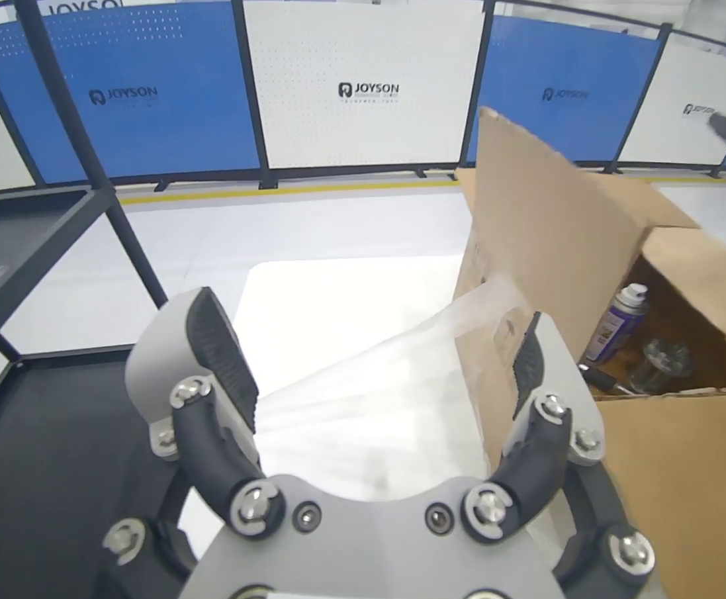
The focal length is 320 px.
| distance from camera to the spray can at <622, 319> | 337 mm. |
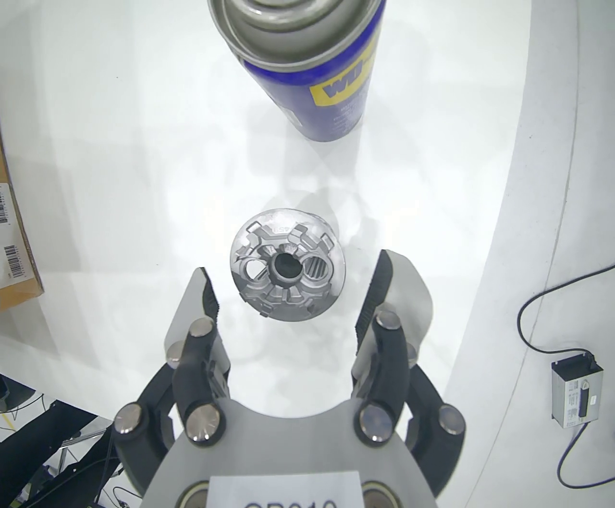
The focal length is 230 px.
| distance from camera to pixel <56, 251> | 225 mm. |
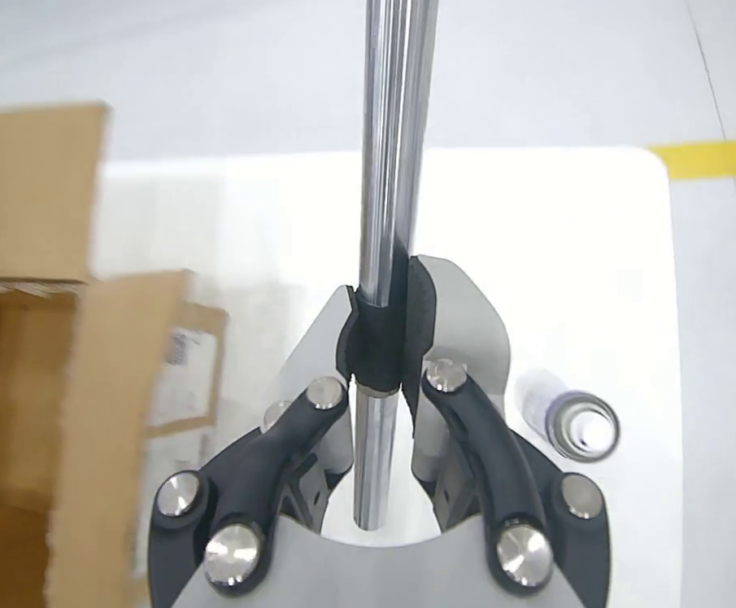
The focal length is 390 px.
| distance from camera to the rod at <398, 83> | 94 mm. |
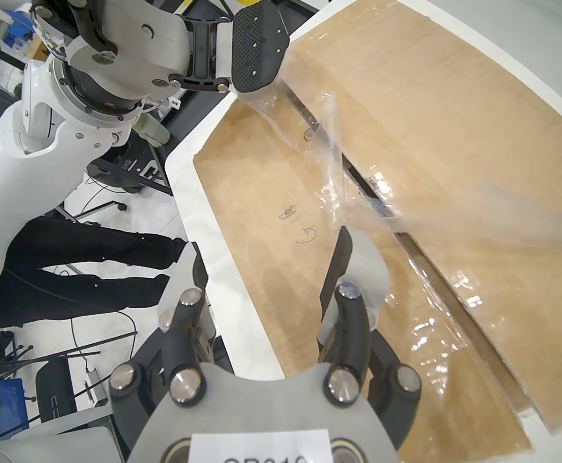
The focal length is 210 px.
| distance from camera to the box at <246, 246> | 184 mm. |
